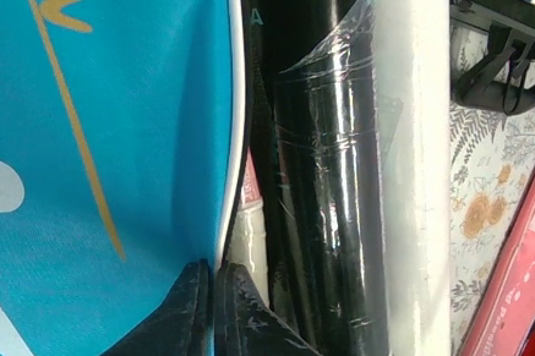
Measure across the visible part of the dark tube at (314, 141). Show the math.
Physical size ≈ 5.4 cm
Opposite edges: (277, 145), (376, 137)
Size in the image = √((376 − 277)² + (145 − 137)²) = 99 px
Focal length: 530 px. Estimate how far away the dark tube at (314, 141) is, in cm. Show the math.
Distance = focal length × physical size / size in the image = 530 × 5.4 / 99 = 28.9 cm
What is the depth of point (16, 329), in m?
0.21
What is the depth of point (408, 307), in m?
0.38
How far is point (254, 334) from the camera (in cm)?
9.0
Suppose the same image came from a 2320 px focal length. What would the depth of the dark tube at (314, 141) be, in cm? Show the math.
Distance = focal length × physical size / size in the image = 2320 × 5.4 / 99 = 126.5 cm
